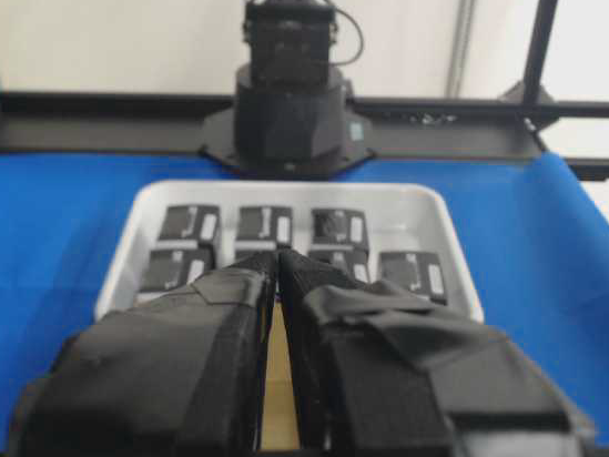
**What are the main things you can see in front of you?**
White tray, small black boxes, blue table covering, black machine base, metal frame

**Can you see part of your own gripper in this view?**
Yes, its dark fingers reach in from the bottom of the view.

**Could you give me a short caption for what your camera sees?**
Dark gripper fingers point toward a white tray of small black boxes on a blue surface.

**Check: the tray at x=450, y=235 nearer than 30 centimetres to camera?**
no

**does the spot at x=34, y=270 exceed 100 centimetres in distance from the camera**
no

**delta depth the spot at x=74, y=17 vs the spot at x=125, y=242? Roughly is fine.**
My estimate is 73 centimetres.

